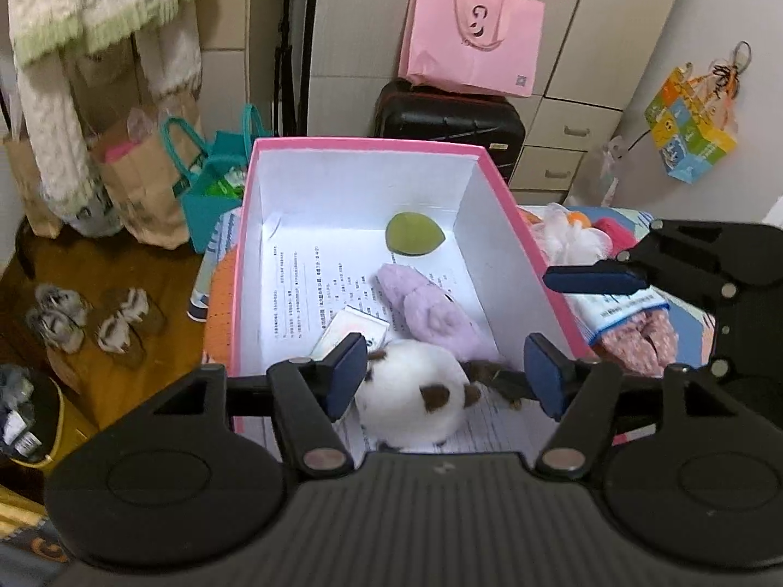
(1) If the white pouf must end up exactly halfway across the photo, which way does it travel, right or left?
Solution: left
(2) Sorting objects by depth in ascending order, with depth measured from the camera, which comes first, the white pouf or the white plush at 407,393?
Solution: the white plush
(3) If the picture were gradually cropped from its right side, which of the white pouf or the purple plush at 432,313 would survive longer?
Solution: the purple plush
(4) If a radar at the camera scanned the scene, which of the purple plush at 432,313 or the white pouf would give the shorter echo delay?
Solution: the purple plush
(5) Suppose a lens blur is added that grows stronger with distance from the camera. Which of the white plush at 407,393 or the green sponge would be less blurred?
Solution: the white plush
